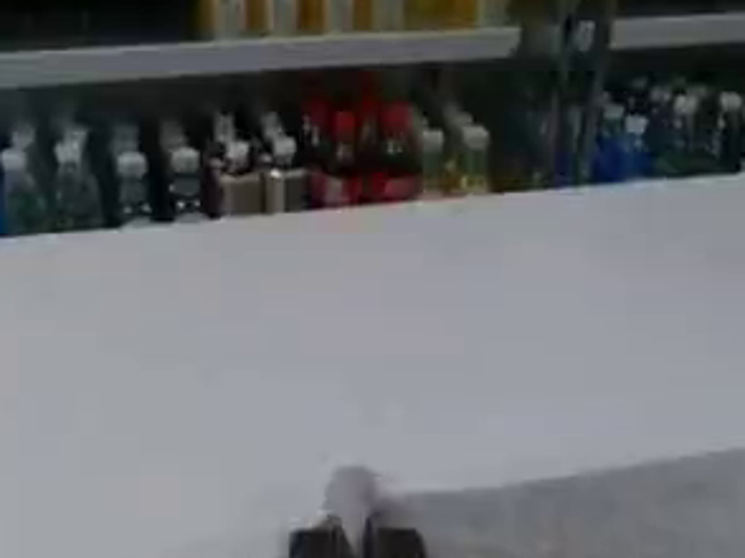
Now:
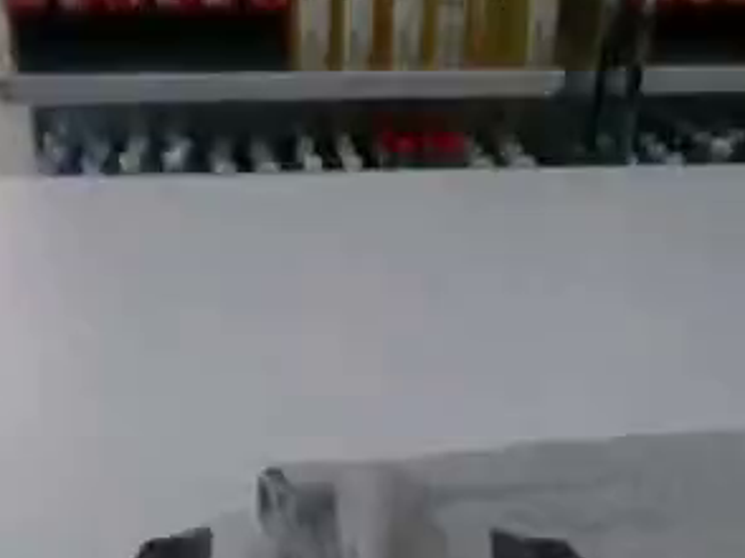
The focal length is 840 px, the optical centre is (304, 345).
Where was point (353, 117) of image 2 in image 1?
[276, 85]
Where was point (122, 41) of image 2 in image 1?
out of view
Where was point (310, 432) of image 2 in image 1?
out of view
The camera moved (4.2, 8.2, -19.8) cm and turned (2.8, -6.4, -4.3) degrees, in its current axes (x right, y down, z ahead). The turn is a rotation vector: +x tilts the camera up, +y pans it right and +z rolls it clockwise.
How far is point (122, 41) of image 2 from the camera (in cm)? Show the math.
Match in image 1: out of view, so can't triangulate
Depth by eye ~ 128.7 cm
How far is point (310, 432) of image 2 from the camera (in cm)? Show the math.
Match in image 1: out of view, so can't triangulate
Depth by eye ~ 32.5 cm
